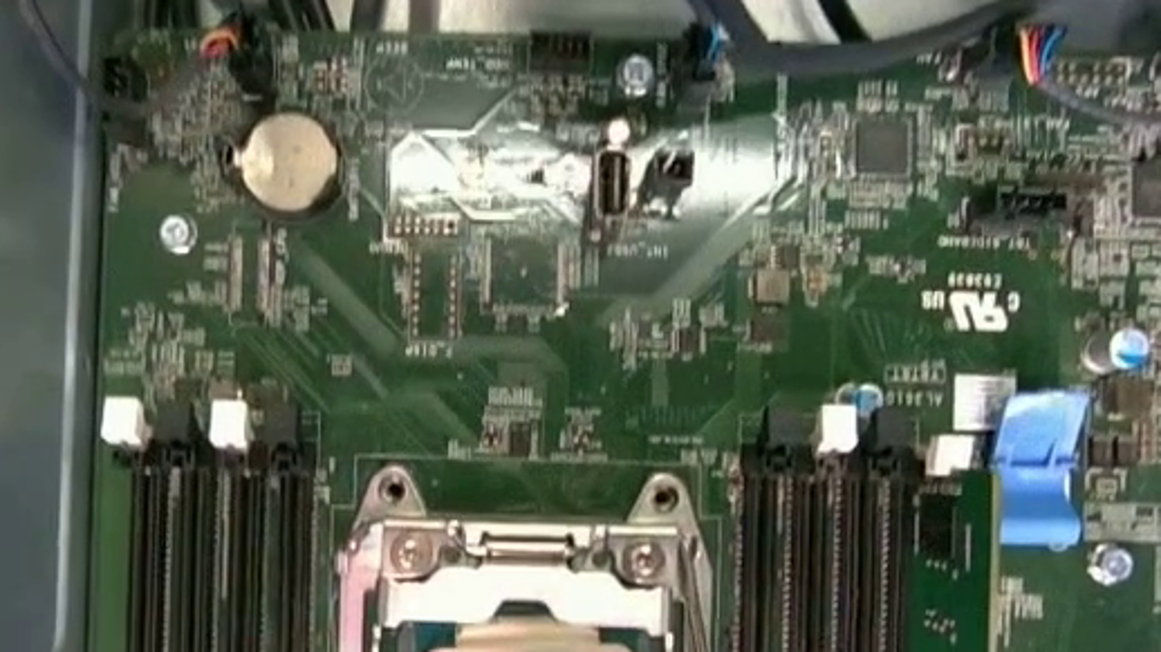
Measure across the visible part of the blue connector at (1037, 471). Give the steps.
Physical size ≈ 3.0 cm
Endpoints: (1033, 545), (1043, 393)
Size in pixels = sqrt((1043 - 1033)^2 + (545 - 393)^2) = 152 px
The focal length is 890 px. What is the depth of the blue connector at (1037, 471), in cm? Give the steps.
Depth = focal length * physical size / size in pixels = 890 * 3.0 / 152 = 17.6 cm
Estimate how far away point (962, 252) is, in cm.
18.4
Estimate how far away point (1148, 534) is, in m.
0.182
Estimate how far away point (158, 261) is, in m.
0.185
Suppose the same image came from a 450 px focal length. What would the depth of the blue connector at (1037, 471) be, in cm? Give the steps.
Depth = focal length * physical size / size in pixels = 450 * 3.0 / 152 = 8.9 cm
